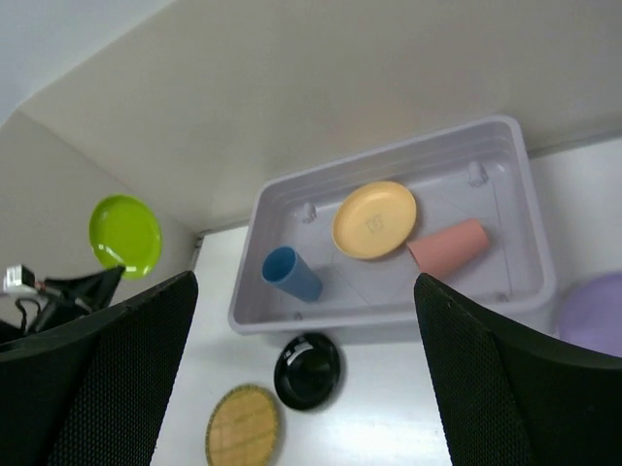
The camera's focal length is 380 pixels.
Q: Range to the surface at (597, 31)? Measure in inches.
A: 22.5 inches.
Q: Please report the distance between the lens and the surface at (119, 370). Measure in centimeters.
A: 9.2 centimeters.
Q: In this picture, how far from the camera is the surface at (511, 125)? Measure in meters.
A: 0.689 meters.
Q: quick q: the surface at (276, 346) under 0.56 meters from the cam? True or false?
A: False.
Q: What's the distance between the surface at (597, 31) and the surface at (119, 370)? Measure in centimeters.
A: 75.2 centimeters.
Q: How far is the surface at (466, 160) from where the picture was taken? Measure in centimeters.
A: 80.0 centimeters.
